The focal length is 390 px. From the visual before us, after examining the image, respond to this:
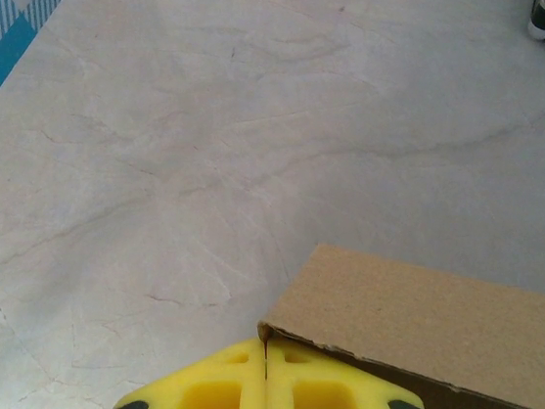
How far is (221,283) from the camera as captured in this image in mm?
255

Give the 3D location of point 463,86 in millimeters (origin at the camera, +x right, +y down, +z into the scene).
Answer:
(153, -95, 313)

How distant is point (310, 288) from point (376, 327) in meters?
0.02

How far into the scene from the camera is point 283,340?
8.6 centimetres

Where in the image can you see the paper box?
(428, 318)

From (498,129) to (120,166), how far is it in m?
0.29

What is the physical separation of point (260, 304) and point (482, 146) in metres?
0.20

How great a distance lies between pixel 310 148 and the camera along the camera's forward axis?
0.984 feet

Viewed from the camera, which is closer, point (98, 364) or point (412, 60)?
point (98, 364)

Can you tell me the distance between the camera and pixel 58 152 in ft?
1.07

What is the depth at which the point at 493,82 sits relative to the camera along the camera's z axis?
1.022ft

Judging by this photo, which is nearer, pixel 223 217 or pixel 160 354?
pixel 160 354

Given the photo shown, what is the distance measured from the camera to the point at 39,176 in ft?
1.03

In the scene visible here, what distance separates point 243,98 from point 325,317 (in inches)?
10.83

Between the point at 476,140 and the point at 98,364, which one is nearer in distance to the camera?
the point at 98,364

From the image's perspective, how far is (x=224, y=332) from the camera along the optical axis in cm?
24.0

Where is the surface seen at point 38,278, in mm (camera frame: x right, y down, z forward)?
(-169, 53, 270)

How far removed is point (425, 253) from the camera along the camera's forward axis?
25.1cm
